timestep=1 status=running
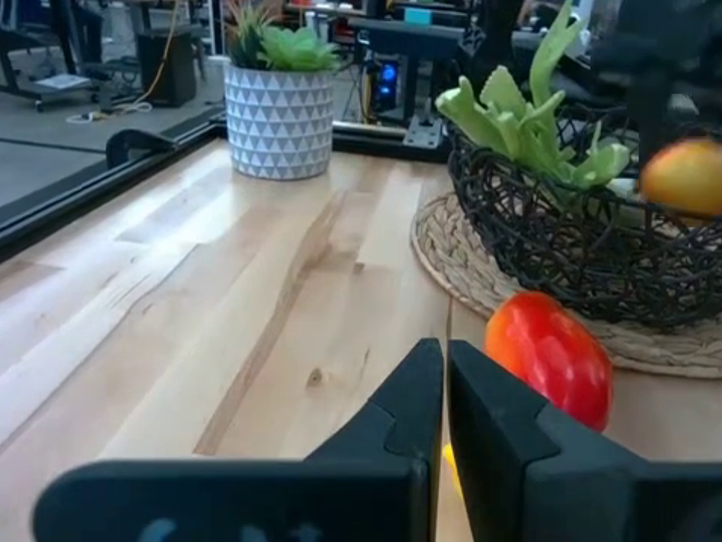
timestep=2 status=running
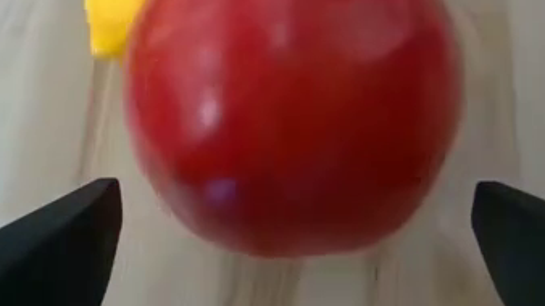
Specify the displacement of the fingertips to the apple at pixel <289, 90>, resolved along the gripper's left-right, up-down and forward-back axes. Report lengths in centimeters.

left: 0.4 centimetres, up: 3.0 centimetres and back: 1.7 centimetres

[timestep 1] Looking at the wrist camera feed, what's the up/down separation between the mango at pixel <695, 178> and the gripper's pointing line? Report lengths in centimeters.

up: 0.8 centimetres

